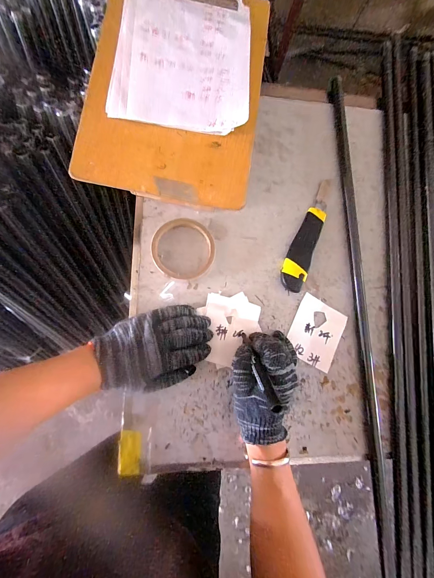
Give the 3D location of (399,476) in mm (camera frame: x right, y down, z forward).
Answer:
(263, 270, 381)

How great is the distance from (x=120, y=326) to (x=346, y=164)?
0.440 m

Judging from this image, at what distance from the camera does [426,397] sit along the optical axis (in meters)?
0.393

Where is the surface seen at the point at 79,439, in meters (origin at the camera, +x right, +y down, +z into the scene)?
(-0.573, 0.627, 1.099)

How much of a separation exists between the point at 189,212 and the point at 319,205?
20.9cm

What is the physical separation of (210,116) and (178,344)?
27.4cm

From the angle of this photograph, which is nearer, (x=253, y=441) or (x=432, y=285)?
(x=253, y=441)

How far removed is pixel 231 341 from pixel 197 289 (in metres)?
0.092

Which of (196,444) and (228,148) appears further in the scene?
(196,444)

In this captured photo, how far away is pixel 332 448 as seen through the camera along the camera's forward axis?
0.385 metres

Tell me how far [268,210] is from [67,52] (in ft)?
1.470

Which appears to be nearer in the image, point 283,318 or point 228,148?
point 228,148

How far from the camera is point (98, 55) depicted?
0.296 metres

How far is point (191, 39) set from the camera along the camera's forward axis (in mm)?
310

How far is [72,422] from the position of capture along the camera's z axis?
1095 mm

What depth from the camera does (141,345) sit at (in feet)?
1.084

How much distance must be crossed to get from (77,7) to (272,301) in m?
0.552

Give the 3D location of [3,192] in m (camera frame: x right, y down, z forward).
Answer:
(-0.377, -0.170, 0.467)

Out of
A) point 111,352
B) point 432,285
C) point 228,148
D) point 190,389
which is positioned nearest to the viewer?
point 228,148

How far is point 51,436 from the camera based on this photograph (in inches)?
41.92

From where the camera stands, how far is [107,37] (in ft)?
0.987

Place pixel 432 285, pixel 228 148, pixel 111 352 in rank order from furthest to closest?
pixel 432 285
pixel 111 352
pixel 228 148

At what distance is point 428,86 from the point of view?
18.94 inches
